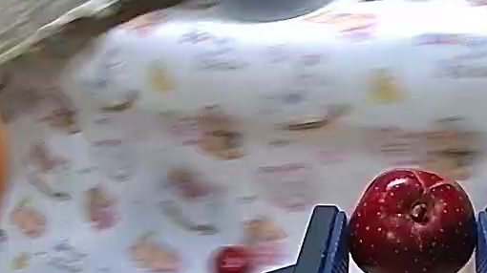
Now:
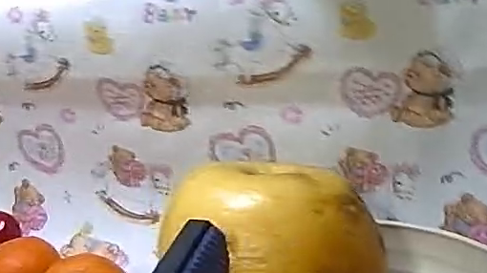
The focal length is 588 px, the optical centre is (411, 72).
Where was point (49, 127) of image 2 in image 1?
[301, 166]
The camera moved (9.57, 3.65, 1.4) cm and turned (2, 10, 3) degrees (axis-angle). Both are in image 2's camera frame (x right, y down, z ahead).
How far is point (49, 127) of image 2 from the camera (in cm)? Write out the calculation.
Match in image 1: (301, 166)
Lens distortion: too large to triangulate
Depth by eye ≈ 28.9 cm
